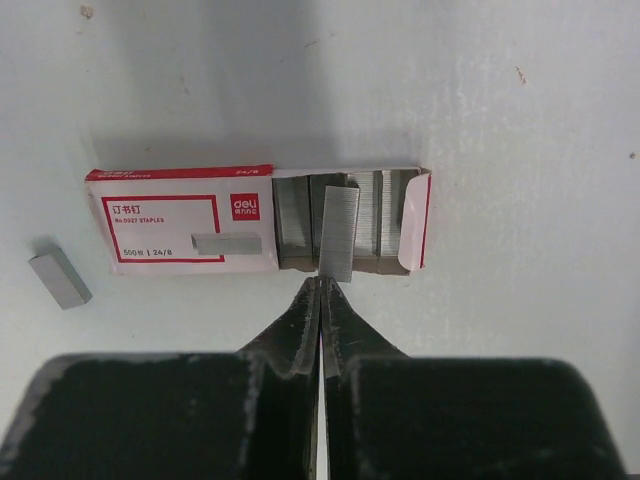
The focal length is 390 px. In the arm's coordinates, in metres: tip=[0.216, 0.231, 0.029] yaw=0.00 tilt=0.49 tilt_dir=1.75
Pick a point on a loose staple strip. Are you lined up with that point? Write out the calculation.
Loose staple strip: pixel (60, 278)
Where the gripper would land: (324, 271)
Offset right in the image ≈ -0.112 m
Offset up in the image ≈ -0.004 m
Image right, in the arm's axes = (cos(yaw), sin(yaw)) = (cos(0.00), sin(0.00)) = (1.000, 0.000)
Image up, in the arm's axes = (-sin(yaw), cos(yaw)) = (0.000, 1.000)
Move = offset right × image right + offset up × image up = -0.112 × (1.000, 0.000) + (-0.004) × (0.000, 1.000) = (-0.112, -0.004) m
Goal = tip + move = (0.216, 0.231) + (-0.112, -0.004) = (0.104, 0.227) m
Distance to move = √((-0.112)² + (-0.004)²) = 0.112 m
Lined up (within 0.02 m)? 0.112 ≥ 0.02, so no
